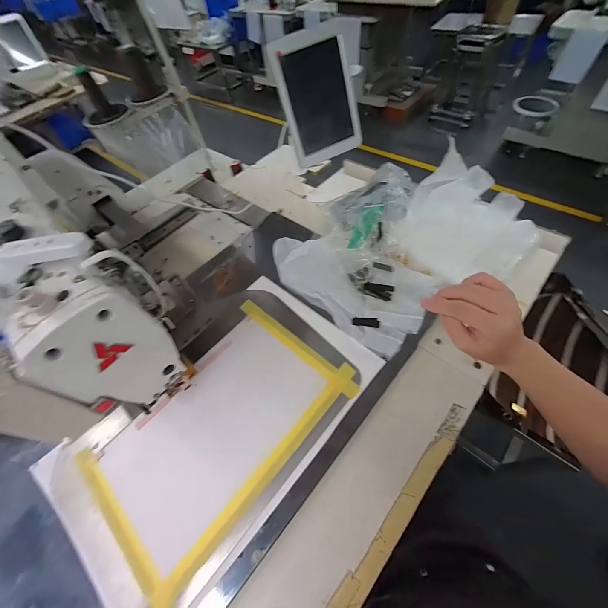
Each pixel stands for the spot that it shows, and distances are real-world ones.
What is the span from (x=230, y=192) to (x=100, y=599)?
80.7cm

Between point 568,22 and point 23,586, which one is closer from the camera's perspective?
point 23,586

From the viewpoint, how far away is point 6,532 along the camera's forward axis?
38.6 cm

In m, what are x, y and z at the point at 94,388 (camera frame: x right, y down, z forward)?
(-0.224, 0.090, 0.302)

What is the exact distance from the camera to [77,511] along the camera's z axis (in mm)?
386

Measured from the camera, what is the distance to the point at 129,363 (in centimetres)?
30.9

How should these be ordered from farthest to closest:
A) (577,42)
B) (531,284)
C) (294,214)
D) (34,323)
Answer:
(577,42)
(294,214)
(531,284)
(34,323)

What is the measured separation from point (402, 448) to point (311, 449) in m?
0.13

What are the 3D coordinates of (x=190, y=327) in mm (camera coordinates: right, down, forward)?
(-203, 42, 508)

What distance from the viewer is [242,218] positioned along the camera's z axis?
701mm

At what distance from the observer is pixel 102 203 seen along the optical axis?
0.72m

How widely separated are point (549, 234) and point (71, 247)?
767mm

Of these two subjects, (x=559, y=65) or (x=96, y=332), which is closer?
(x=96, y=332)

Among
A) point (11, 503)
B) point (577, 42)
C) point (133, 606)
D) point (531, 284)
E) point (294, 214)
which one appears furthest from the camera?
point (577, 42)

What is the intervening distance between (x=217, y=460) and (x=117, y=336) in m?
0.35

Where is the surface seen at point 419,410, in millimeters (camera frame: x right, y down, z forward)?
(176, 162, 431)

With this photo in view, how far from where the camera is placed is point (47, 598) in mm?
337

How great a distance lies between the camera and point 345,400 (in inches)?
16.88

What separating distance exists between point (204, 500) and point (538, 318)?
3.052 ft

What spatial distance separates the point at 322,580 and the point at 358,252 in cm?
47.4

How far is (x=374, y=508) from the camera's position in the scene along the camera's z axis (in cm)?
36.9

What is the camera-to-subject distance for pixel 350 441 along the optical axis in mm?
407

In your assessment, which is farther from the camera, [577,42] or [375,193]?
[577,42]
